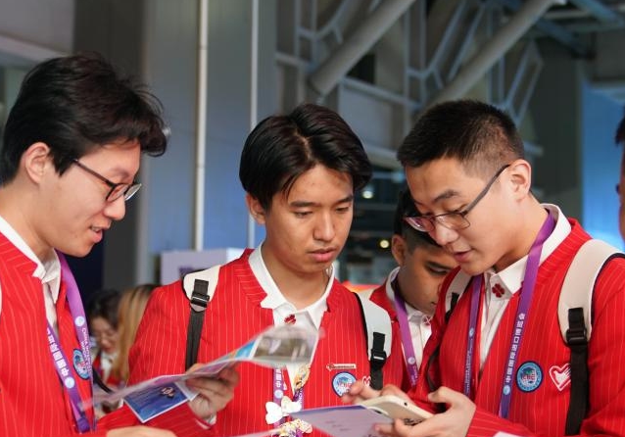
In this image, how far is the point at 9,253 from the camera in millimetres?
2079

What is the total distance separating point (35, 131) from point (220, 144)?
6.54 m

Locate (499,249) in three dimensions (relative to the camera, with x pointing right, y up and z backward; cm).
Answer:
(41, -7, -230)

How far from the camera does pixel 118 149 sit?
2.20 metres

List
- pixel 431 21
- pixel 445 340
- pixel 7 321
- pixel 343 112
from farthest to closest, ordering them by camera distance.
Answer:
pixel 431 21
pixel 343 112
pixel 445 340
pixel 7 321

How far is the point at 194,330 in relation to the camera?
8.07 feet

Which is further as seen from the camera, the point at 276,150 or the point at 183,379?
the point at 276,150

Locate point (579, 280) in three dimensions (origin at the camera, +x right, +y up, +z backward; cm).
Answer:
(55, -13, -216)

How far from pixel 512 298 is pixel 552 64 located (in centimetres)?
1479

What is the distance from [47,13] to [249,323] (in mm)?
6461

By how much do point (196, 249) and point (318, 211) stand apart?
5.95 metres

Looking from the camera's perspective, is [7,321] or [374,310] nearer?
[7,321]

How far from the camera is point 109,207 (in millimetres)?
2207

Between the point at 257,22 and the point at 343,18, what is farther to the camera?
the point at 343,18

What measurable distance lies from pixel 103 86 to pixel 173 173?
6.10 metres

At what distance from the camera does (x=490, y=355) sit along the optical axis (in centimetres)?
227

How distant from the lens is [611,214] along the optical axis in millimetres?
17543

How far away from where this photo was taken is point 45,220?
215 centimetres

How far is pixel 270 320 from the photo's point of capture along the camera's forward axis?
251 cm

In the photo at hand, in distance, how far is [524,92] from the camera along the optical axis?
1619cm

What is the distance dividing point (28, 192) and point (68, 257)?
5583 millimetres

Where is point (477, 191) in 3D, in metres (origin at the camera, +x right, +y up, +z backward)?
(0.36, 0.06, -2.32)

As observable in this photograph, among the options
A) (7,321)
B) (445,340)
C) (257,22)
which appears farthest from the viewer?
(257,22)
